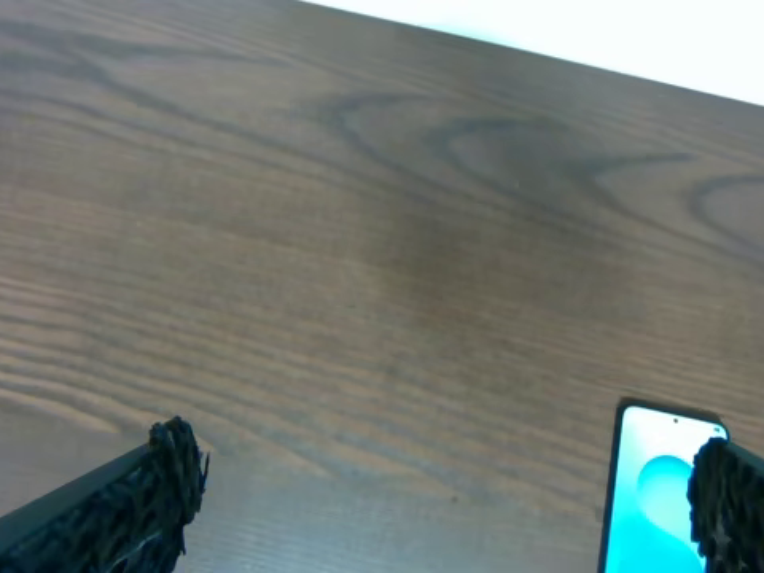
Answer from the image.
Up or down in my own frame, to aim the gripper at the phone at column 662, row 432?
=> Down.
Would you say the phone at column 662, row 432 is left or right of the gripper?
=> Right.
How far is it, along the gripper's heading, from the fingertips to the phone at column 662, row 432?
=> 193 mm.
